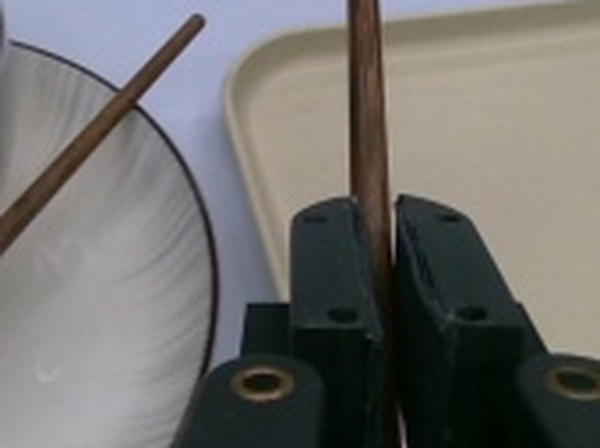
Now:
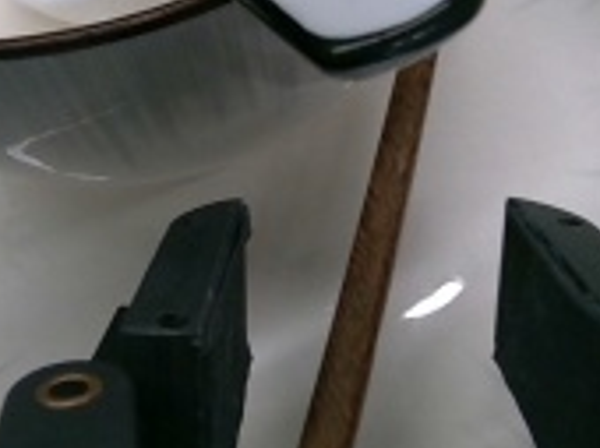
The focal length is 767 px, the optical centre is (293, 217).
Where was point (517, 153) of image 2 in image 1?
[34, 414]
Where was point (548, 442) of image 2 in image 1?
on the gripper
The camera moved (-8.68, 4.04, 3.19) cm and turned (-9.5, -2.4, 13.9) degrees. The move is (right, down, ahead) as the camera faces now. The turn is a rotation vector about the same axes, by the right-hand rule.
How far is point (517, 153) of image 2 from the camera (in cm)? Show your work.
In image 1: (34, 414)
Lens distortion: small
Without the rotation = (34, 414) rotated by (9.5, 2.4, -13.9) degrees = (114, 332)
Shift in x = 114 − 517 = -403 px
Pixels from centre = 114 − 293 = -179 px
Depth = (focal length × move right − pixels from centre × move ahead) ÷ shift = (767 × (-8.68) − (-179) × 3.19) ÷ (-403) = (-6657.56 − (-571.01)) ÷ (-403) = -6086.55 ÷ (-403) = 15.1 cm
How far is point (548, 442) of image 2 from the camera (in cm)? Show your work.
In image 1: it moves with the camera, so can't triangulate
Depth ≈ 9.0 cm
